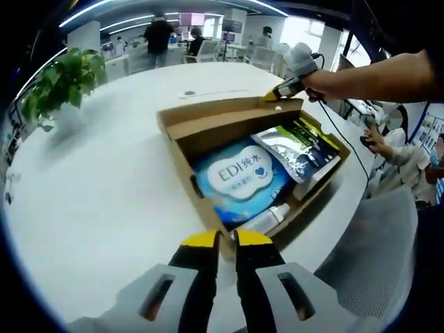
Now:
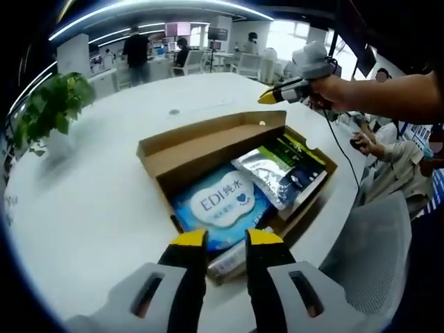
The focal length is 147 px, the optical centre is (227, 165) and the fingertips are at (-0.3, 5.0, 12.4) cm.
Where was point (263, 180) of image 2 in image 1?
[281, 155]
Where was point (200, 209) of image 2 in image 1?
[217, 179]
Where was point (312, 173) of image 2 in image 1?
[327, 155]
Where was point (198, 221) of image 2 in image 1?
[215, 191]
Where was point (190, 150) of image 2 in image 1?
[210, 122]
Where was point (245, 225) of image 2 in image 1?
[262, 199]
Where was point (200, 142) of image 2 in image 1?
[218, 119]
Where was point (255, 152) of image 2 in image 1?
[273, 130]
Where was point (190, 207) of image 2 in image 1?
[208, 176]
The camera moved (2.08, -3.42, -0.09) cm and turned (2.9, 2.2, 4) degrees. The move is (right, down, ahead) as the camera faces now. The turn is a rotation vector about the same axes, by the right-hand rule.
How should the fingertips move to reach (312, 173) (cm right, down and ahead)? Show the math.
Same point in image 1: (327, 155)
Lens distortion: too large to triangulate
Depth ≈ 24.1 cm
Right of the camera ≈ 15.9 cm
Down from the camera ≈ 1.4 cm
Offset = (right, down, depth) − fingertips = (15.9, 1.4, 24.1) − (-0.3, 5.0, 12.4) = (16.2, -3.6, 11.7) cm
Would the fingertips close on that exact spot? no
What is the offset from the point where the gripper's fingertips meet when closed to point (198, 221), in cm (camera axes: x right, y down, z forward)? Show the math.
Same point in image 1: (215, 191)
Lens distortion: too large to triangulate
Depth ≈ 20.2 cm
Right of the camera ≈ -4.2 cm
Down from the camera ≈ 8.3 cm
Offset = (right, down, depth) − fingertips = (-4.2, 8.3, 20.2) − (-0.3, 5.0, 12.4) = (-3.9, 3.3, 7.8) cm
Would the fingertips close on that exact spot? no
